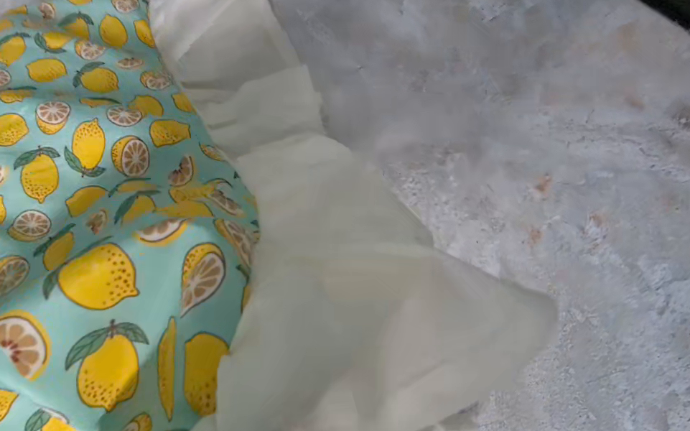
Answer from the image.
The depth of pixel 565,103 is 30.5 centimetres.
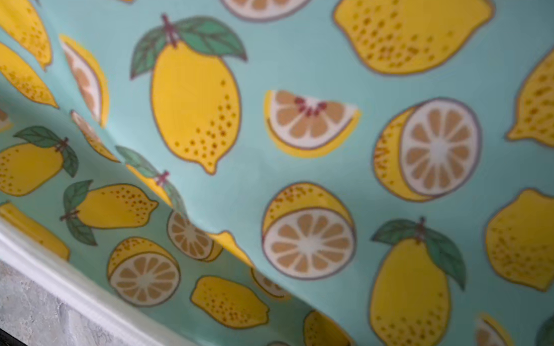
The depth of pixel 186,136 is 8.3 centimetres.
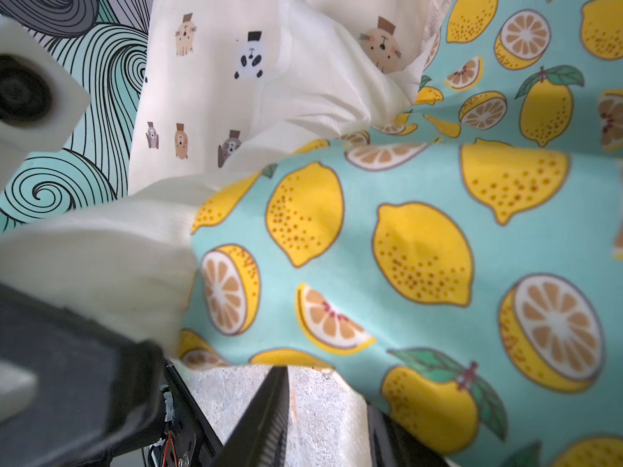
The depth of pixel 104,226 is 7.5 centimetres.
